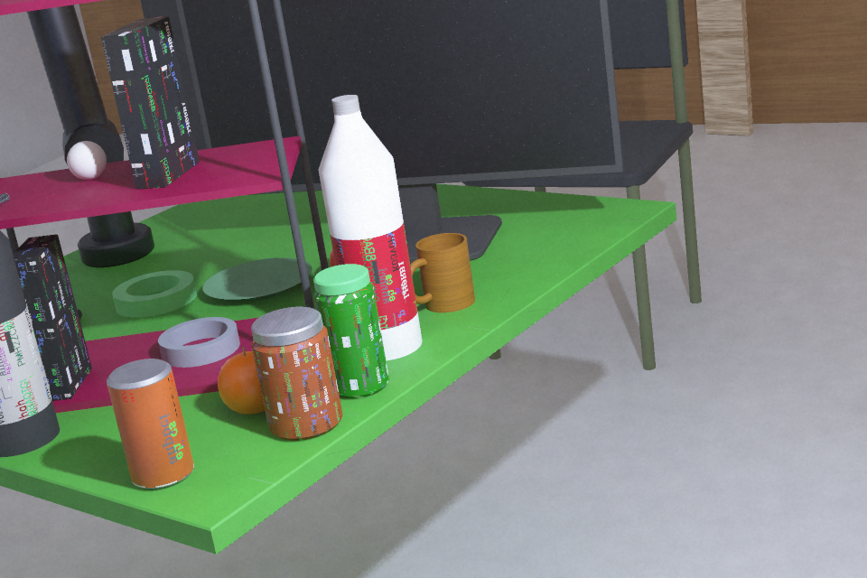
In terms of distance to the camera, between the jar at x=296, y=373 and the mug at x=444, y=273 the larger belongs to the mug.
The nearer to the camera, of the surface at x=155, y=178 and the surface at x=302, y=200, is the surface at x=155, y=178.
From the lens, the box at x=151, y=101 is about 5.0 ft away.
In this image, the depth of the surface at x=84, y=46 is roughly 6.7 ft.
